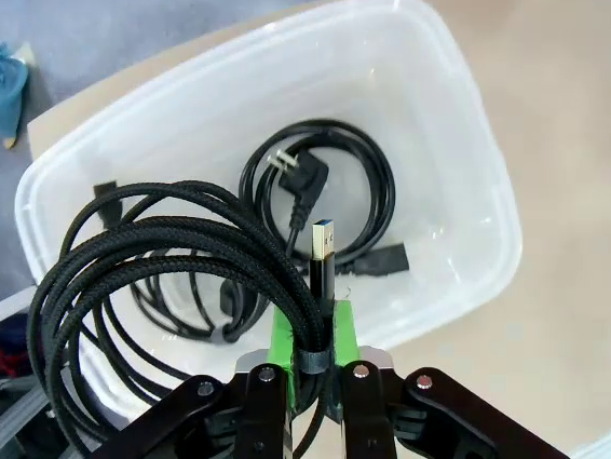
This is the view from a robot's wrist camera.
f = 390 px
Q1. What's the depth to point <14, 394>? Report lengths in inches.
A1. 47.0

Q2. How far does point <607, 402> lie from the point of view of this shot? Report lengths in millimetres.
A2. 374

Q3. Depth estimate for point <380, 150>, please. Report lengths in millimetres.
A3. 310

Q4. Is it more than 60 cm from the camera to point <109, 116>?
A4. No.

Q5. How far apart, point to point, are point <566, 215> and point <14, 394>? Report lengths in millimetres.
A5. 1844

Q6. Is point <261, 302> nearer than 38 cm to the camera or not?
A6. Yes.

